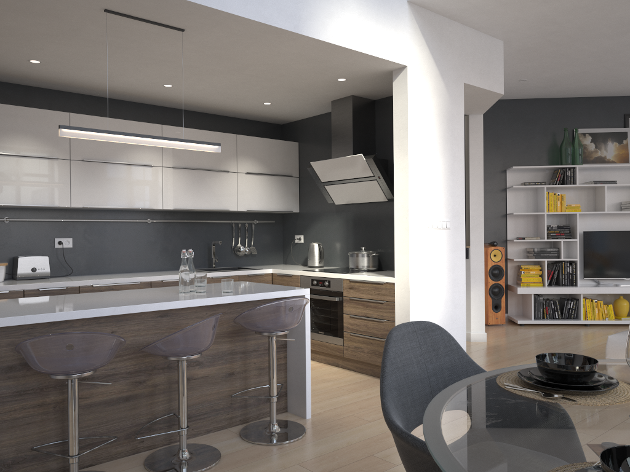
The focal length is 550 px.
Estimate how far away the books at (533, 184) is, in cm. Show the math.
Edge pixels: (520, 183), (546, 183)
True span ≈ 33.5 cm
Apparent span = 546 − 520 = 26 px
Distance = focal length × true span ÷ apparent span = 550 × 33.5 ÷ 26 = 708.7 cm
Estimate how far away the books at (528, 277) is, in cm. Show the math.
Edge pixels: (517, 277), (541, 277)
True span ≈ 31.6 cm
Apparent span = 541 − 517 = 24 px
Distance = focal length × true span ÷ apparent span = 550 × 31.6 ÷ 24 = 724.2 cm
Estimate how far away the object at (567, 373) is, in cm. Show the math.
Edge pixels: (519, 377), (613, 377)
True span ≈ 26.2 cm
Apparent span = 613 − 519 = 94 px
Distance = focal length × true span ÷ apparent span = 550 × 26.2 ÷ 94 = 153.3 cm
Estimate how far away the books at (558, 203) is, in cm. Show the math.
Edge pixels: (558, 193), (558, 211)
True span ≈ 24.3 cm
Apparent span = 211 − 193 = 18 px
Distance = focal length × true span ÷ apparent span = 550 × 24.3 ÷ 18 = 742.5 cm
